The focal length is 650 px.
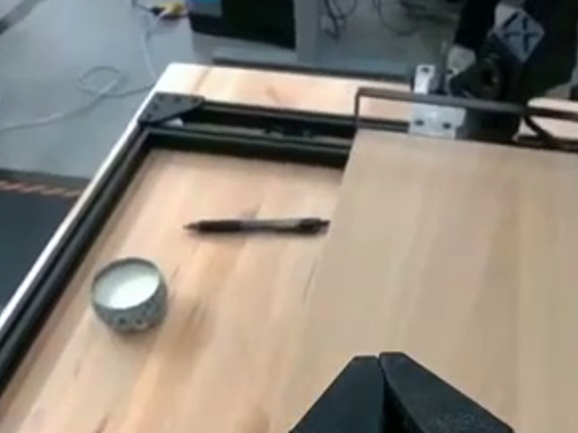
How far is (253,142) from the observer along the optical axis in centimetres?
72.2

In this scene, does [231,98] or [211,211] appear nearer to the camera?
[211,211]

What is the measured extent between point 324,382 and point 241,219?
0.328 metres

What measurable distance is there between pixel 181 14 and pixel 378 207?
8.692 feet

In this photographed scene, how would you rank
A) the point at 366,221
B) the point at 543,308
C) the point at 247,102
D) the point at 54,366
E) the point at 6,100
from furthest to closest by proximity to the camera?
the point at 6,100 > the point at 247,102 > the point at 54,366 > the point at 366,221 > the point at 543,308

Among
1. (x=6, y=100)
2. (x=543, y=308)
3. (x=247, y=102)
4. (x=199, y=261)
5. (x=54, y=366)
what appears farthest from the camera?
(x=6, y=100)

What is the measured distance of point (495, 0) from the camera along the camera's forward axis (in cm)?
226.1

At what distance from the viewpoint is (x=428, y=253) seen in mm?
396

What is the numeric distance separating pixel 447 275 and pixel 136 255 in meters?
0.335

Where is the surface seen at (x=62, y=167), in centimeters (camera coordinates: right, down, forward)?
(-70.8, -14.9, 207.4)

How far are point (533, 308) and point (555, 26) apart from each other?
0.956 ft

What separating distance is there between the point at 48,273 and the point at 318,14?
1984 millimetres

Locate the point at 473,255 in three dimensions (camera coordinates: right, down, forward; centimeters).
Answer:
(11.5, 2.4, 39.3)

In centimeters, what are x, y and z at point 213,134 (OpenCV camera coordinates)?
(-8.3, -9.1, 73.2)

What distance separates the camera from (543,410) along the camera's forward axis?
310 millimetres

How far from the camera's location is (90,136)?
220.5cm

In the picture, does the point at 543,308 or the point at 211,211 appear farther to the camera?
the point at 211,211

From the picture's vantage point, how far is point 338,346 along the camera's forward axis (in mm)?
345

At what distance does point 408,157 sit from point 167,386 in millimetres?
256

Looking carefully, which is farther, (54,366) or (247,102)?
(247,102)

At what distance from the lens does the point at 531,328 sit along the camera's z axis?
0.348 metres

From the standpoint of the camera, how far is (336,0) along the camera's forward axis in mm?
2782

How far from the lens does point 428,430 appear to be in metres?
0.074
